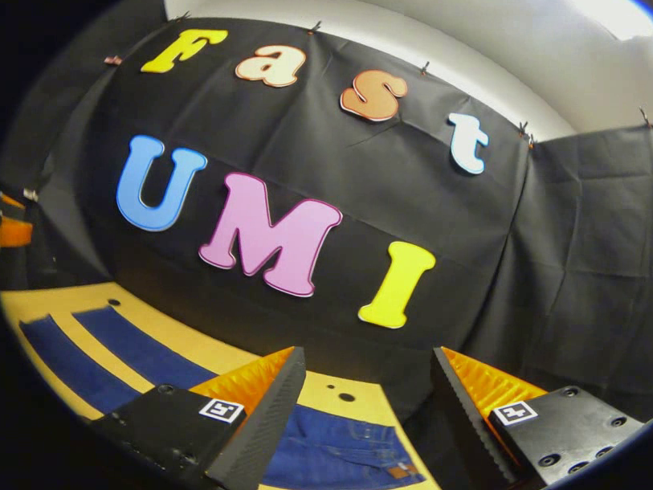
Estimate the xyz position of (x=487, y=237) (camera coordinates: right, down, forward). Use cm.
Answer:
(52.1, -2.4, 71.8)

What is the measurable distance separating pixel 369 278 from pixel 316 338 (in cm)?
25.7

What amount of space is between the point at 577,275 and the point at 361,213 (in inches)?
26.55

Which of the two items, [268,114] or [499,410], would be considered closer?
[499,410]

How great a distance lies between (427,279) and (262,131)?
0.692 m

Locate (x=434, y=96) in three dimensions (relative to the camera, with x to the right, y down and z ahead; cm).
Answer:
(34.9, -57.5, 67.8)

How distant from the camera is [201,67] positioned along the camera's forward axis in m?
0.619

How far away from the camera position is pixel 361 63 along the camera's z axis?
66.4cm

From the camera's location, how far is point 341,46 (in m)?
0.652

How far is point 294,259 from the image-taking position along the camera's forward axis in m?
0.666

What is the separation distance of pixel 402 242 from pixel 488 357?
0.542 metres

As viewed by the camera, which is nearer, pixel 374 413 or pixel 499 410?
pixel 499 410

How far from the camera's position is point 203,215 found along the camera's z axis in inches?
26.09

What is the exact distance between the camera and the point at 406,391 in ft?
2.484

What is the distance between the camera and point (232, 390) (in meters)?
0.091

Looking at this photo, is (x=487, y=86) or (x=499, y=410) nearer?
(x=499, y=410)

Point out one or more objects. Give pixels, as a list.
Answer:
- yellow table [91, 304]
- waist [399, 461]

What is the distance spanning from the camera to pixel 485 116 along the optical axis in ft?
2.269
